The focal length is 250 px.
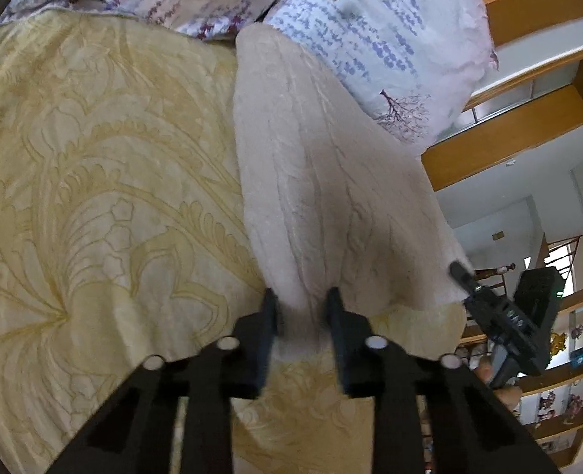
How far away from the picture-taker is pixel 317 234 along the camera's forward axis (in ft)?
0.42

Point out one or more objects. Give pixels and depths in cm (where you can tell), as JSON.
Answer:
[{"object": "cream knitted garment", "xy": [324, 181]}, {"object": "yellow patterned bedspread", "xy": [100, 173], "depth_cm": 8.9}, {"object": "floral pillows", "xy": [369, 31], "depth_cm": 18.4}]

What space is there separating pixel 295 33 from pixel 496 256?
16.271 ft

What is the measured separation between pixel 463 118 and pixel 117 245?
1.75 meters

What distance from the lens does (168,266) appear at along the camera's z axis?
0.10 meters

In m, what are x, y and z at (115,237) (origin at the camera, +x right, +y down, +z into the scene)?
(-0.076, 0.000, 0.088)

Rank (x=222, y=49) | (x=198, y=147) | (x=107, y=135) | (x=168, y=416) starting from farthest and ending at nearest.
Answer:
1. (x=222, y=49)
2. (x=198, y=147)
3. (x=107, y=135)
4. (x=168, y=416)

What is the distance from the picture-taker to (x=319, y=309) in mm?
121

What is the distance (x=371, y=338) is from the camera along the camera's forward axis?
8.0 centimetres

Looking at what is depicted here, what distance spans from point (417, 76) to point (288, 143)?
0.788ft

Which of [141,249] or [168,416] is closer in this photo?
[168,416]

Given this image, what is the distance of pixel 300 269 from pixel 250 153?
0.240 ft

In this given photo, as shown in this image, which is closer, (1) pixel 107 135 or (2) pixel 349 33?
(1) pixel 107 135

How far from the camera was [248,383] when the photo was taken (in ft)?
0.21

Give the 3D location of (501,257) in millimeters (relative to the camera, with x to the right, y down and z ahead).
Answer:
(3802, 377, 3338)

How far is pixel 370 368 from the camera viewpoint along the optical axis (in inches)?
2.70

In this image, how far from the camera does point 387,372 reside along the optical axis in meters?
0.06

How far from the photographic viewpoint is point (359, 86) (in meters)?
0.24
